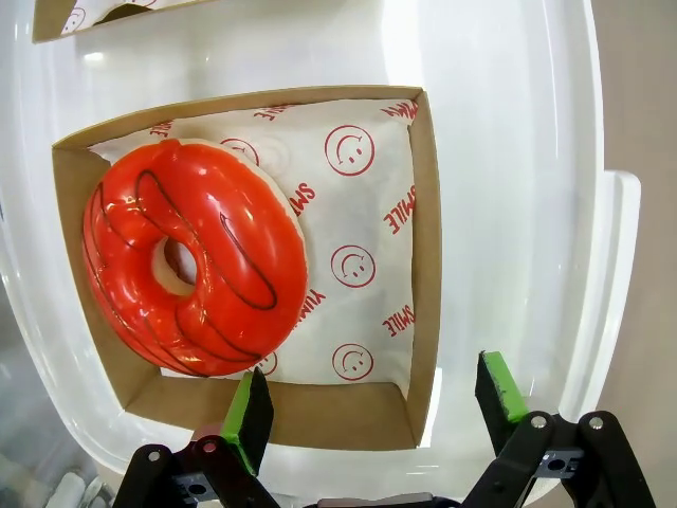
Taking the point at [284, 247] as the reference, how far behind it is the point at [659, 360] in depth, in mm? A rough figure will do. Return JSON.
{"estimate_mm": 28}
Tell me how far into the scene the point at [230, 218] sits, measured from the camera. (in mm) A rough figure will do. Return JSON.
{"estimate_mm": 116}
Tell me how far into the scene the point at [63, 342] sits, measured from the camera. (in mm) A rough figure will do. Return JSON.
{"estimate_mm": 190}
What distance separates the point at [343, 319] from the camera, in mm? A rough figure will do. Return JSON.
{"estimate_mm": 154}
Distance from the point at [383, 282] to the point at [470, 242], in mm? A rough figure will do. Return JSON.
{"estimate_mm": 36}
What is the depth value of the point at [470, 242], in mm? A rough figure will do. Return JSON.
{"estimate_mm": 138}
